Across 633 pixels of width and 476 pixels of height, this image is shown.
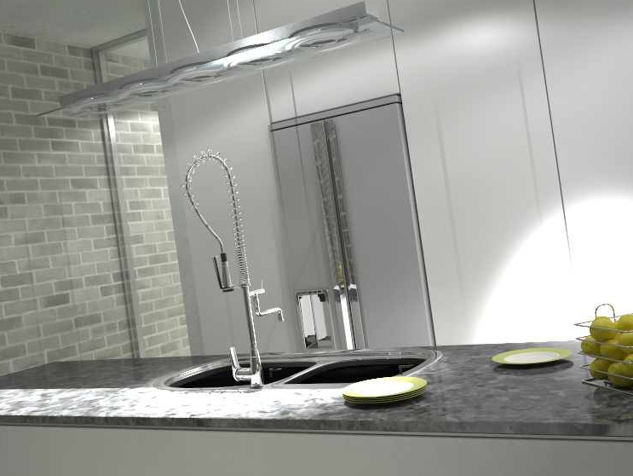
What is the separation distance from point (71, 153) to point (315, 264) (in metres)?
2.28

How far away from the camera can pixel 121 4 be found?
4672 mm

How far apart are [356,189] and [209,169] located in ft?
3.14

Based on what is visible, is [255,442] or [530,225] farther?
[530,225]

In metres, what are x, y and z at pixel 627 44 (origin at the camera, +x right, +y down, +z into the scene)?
(1.28, -0.80, 3.17)

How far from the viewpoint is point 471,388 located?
1.92m

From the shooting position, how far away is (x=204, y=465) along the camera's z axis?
1996mm

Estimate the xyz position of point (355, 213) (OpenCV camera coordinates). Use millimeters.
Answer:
(195, -122, 3796)

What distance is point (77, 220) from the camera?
5229 mm

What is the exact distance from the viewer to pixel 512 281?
3481 mm

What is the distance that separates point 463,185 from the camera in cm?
356

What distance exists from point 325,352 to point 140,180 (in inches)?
119

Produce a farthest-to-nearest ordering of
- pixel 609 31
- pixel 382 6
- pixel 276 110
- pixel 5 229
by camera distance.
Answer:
1. pixel 5 229
2. pixel 276 110
3. pixel 382 6
4. pixel 609 31

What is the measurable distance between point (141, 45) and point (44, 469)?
365 centimetres

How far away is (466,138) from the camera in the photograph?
3.53m

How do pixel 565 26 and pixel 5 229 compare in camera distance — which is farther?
pixel 5 229

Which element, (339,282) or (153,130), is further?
(153,130)

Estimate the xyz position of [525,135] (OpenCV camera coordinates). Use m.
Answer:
(0.93, -0.46, 3.40)

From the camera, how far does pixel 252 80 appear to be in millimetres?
4085

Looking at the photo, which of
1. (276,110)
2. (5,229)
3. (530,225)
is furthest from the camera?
(5,229)

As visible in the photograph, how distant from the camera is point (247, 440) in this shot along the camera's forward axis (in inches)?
75.6

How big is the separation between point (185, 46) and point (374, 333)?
1.95 m

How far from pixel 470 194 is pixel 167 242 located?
8.23 feet
